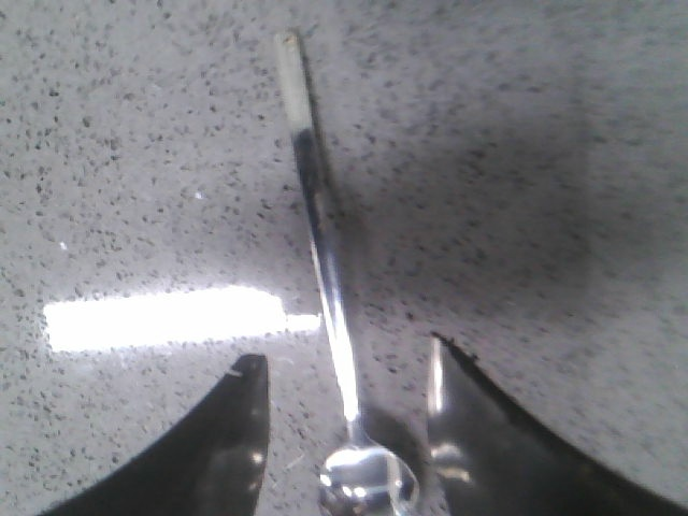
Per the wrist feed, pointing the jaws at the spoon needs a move down.
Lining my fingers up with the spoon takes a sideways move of 0.6 centimetres to the right.
